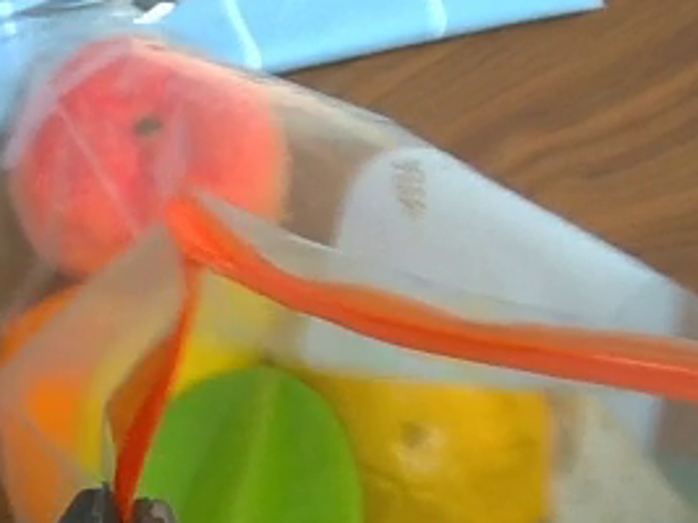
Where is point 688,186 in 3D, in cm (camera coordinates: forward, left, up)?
(48.9, -14.9, 3.2)

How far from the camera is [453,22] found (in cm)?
42.4

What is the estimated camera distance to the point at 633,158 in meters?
0.474

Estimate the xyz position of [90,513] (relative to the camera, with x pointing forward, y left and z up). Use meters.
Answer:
(0.123, 0.032, -0.032)

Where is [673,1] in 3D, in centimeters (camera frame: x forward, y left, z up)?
(49.2, -14.1, 11.5)

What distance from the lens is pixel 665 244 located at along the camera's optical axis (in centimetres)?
47.9

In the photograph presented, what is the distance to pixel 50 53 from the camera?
1.096ft

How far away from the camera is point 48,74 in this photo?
32.5cm

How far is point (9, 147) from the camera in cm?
32.5

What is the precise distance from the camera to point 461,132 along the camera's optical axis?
0.428 m

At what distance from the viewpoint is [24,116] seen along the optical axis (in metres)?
0.319

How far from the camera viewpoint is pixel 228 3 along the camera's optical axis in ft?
1.231
